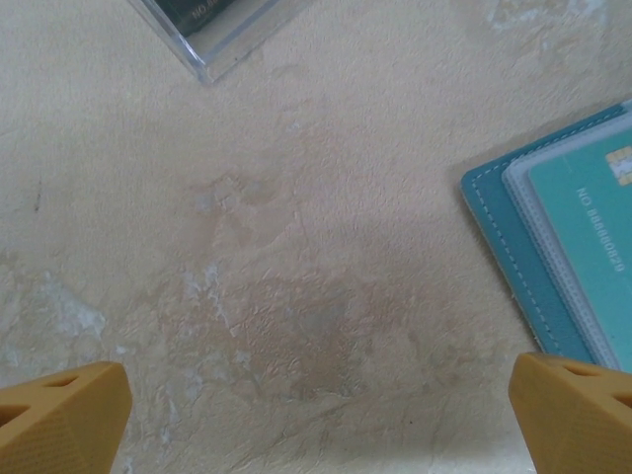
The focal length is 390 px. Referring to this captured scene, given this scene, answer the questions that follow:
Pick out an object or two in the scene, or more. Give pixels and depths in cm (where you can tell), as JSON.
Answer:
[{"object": "card holder", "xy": [489, 213], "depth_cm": 12.6}, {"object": "clear case", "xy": [223, 34]}]

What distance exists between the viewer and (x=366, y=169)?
14.1 centimetres

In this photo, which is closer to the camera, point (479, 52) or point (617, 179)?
point (617, 179)

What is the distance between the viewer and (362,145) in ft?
0.466

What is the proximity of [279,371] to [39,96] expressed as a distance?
155mm

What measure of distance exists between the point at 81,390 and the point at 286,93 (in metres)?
0.119

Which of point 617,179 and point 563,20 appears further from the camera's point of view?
point 563,20

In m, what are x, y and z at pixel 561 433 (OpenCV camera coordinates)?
(0.049, 0.039, 0.075)

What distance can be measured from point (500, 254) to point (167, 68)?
147 mm

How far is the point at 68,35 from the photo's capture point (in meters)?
0.168

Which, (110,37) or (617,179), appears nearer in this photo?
(617,179)

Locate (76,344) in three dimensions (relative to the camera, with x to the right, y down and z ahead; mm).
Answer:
(-90, 42, 146)

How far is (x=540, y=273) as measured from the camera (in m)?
0.120

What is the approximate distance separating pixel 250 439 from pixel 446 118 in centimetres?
13.3

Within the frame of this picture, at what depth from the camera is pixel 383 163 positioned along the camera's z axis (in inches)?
5.52

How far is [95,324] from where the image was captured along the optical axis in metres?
0.146

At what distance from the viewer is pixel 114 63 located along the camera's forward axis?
6.41 inches

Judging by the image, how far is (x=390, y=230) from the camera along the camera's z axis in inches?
5.36
